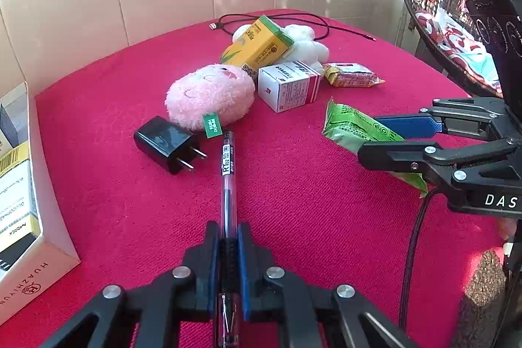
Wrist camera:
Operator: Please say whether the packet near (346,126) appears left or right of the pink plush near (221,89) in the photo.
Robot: Right
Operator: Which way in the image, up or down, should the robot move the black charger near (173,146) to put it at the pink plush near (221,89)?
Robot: Up
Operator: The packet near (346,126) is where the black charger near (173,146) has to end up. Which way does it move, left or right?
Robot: Right
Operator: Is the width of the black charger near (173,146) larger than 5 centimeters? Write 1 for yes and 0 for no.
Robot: 0
